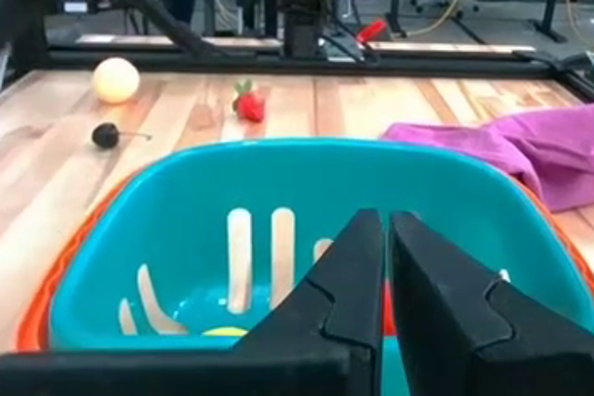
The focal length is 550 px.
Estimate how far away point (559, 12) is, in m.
4.589
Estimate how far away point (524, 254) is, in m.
0.285
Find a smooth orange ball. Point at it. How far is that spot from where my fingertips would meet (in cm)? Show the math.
Where the fingertips would meet: at (397, 234), depth ≈ 10.9 cm
Smooth orange ball: at (117, 77), depth ≈ 61.9 cm
Ahead = object depth - fingertip depth = 61.9 - 10.9 = 51.0 cm
Right of the fingertips ≈ -26.8 cm
Down from the fingertips ≈ -9.1 cm
Distance = sqrt(ahead^2 + right^2 + down^2) = sqrt(51.0^2 + (-26.8)^2 + (-9.1)^2) = 58.3 cm
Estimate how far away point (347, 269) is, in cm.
7.9
